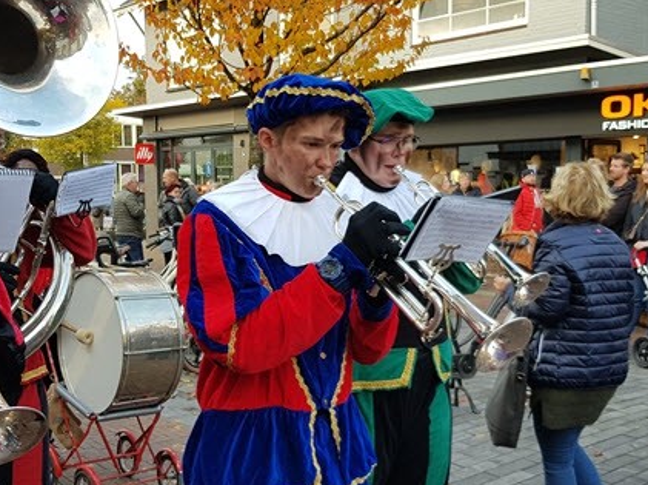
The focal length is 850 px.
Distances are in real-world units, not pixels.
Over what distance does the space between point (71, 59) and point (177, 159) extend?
21.4 m

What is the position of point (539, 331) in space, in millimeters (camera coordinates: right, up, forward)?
(964, -401, 3804)

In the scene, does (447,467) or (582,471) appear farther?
(582,471)

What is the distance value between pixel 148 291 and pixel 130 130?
61.6 metres

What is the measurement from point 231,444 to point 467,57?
13553 mm

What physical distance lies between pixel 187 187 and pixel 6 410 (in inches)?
520

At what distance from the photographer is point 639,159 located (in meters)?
13.6

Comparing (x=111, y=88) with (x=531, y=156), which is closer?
(x=111, y=88)

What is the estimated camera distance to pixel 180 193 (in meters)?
14.2

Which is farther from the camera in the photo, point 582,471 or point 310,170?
point 582,471

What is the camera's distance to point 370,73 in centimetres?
860

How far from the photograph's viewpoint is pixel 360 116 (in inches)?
95.4

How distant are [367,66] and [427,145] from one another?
863 centimetres

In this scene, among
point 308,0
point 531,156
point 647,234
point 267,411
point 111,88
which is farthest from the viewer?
point 531,156

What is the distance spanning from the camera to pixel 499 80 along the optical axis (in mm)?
14368

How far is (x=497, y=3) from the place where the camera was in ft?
49.5

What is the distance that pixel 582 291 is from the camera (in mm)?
3676

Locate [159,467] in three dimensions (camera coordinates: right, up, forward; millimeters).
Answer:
(-973, -1328, 4957)

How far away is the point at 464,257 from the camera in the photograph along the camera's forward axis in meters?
2.19

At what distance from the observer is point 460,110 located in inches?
617

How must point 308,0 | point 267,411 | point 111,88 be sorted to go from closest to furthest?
point 267,411, point 111,88, point 308,0

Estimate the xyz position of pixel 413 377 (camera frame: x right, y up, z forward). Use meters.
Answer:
(0.30, -0.46, 2.87)

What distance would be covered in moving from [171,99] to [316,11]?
54.4 feet
